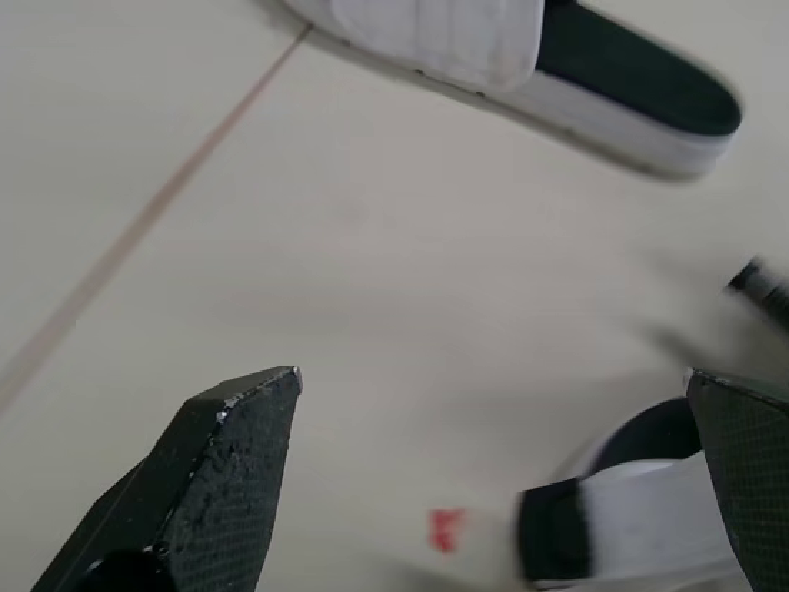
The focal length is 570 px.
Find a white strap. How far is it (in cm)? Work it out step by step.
Position in the image: (480, 43)
Opposite edges: (359, 45), (538, 45)
Apparent size = 538 - 359 = 179 px
True size ≈ 9.3 cm
Depth = focal length * true size / apparent size = 570 * 9.3 / 179 = 29.6 cm
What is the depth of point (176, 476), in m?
0.063
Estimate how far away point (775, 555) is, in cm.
7.5
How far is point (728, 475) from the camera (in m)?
0.088
